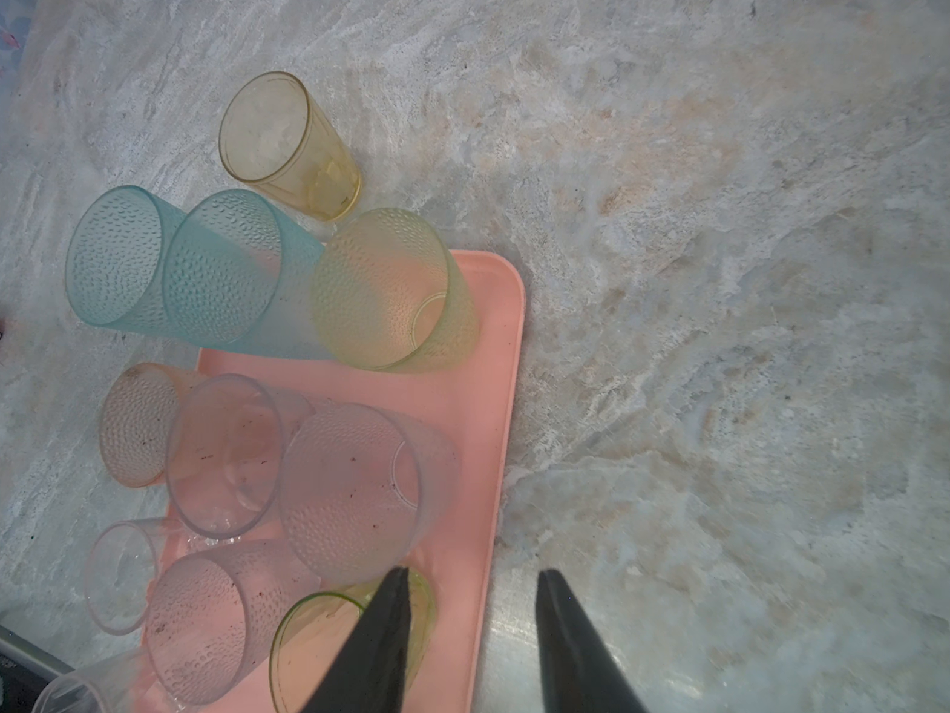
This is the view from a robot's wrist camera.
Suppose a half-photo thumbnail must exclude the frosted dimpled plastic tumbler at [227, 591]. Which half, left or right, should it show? right
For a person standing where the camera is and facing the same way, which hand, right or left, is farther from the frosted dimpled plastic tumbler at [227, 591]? right
